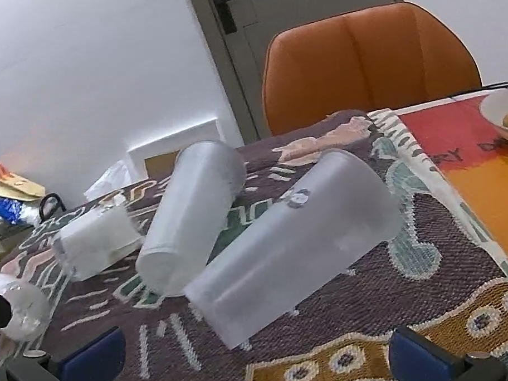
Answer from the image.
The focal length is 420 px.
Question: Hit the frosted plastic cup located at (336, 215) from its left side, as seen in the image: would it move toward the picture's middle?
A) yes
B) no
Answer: B)

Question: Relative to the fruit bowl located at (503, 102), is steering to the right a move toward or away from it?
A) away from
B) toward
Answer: B)

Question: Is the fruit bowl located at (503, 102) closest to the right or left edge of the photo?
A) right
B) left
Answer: A)

